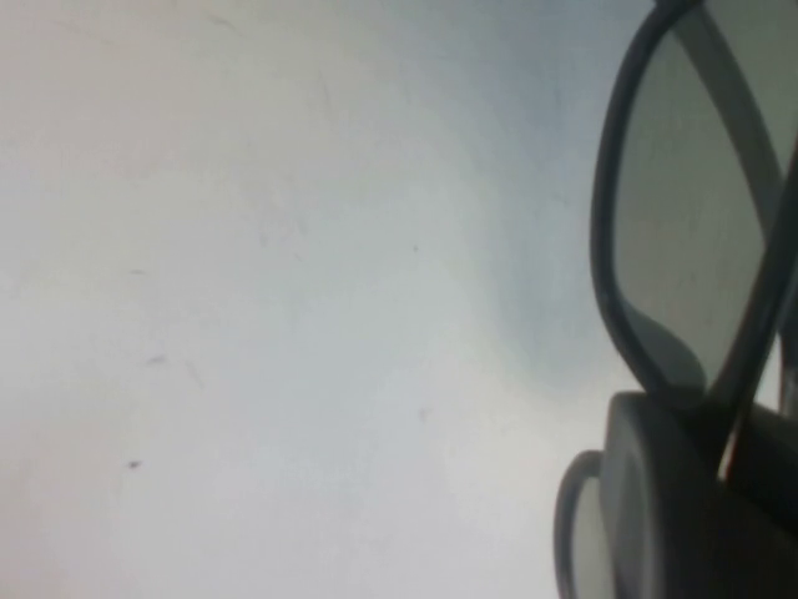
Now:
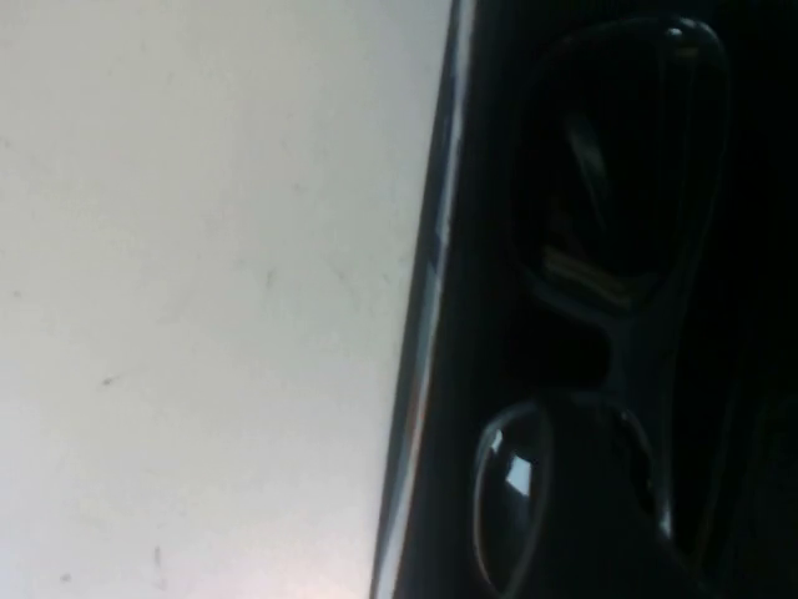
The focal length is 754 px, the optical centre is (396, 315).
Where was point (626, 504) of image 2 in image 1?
on the gripper
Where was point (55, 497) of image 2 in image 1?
out of view
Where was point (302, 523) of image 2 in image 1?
out of view
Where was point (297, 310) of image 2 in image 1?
out of view
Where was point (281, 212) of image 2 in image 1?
out of view
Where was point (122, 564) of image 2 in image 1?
out of view
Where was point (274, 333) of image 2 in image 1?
out of view
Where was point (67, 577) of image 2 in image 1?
out of view
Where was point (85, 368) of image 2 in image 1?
out of view
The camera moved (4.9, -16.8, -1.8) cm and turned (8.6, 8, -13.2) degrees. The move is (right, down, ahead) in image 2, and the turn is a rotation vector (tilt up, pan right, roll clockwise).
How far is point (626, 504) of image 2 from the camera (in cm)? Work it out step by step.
Same point in image 1: it moves with the camera, so can't triangulate
Depth by eye ≈ 8.2 cm
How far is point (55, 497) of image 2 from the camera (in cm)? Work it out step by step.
Same point in image 1: out of view, so can't triangulate
Depth by eye ≈ 18.8 cm
